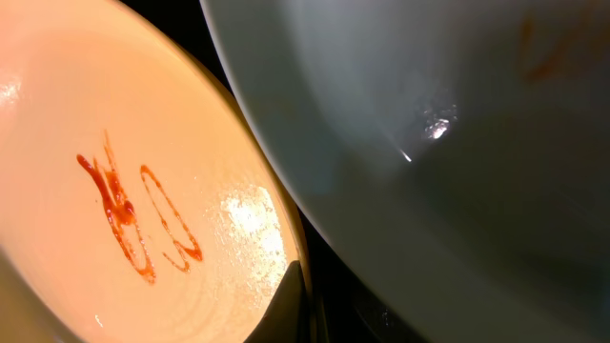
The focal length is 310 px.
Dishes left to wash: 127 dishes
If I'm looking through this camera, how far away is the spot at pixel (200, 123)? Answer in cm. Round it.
10
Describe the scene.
A close-up view shows two shiny, rounded dishes side by side against a dark background. The one on the left is cream with reddish-orange markings, and the one on the right is a blue-grey colour with a faint reddish mark near the top. Dark gripper tips reach in from the bottom edge.
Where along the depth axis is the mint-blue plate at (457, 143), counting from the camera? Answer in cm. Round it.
7
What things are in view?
Cream dish, blue-grey dish, dark gripper tips
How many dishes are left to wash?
There are 127 dishes left to wash.
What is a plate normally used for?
Serving or holding food
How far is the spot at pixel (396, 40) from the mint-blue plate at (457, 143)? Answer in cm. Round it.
3
